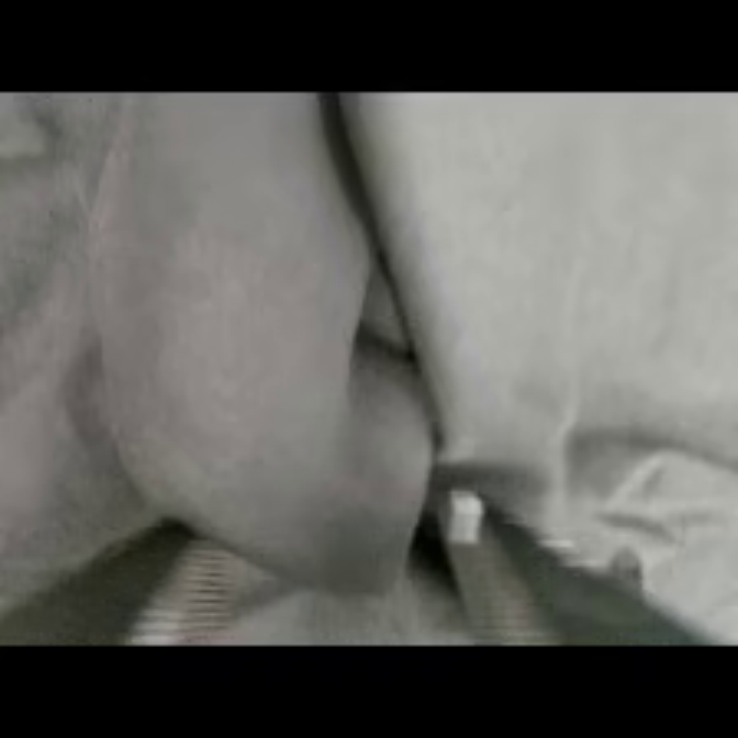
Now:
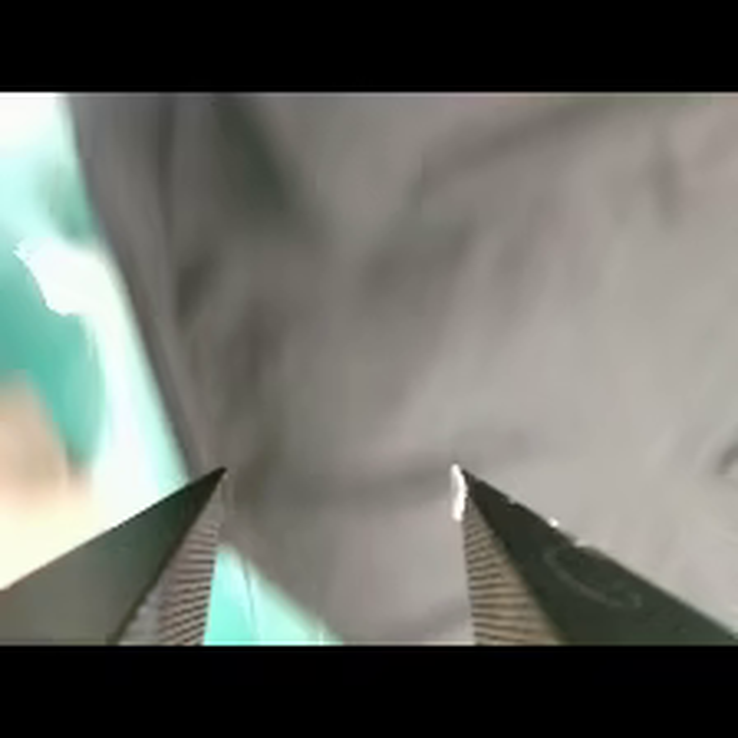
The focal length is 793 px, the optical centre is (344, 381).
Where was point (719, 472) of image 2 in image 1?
[636, 449]
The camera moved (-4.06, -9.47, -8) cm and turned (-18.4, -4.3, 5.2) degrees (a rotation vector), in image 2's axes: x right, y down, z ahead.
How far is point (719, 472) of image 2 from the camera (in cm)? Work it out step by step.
In image 1: (636, 449)
Lens distortion: small
With the camera's turn undone = (636, 449) rotated by (18.4, 4.3, -5.2) degrees = (710, 157)
Disparity in y = 157 - 472 = -315 px
Pixels from centre = 157 - 381 = -224 px
Depth = (focal length × move down - pixels from centre × move ahead) / disparity = (793 × (-9.47) - (-224) × (-8)) / (-315) = (-7509.71 - 1792) / (-315) = -9301.71 / (-315) = 29.5 cm
